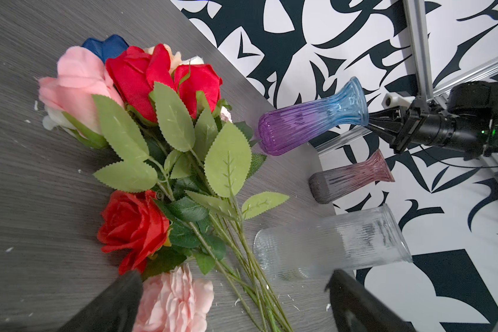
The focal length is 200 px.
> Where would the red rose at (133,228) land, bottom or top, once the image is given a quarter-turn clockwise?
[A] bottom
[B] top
[B] top
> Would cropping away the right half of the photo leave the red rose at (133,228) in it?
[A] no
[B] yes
[B] yes
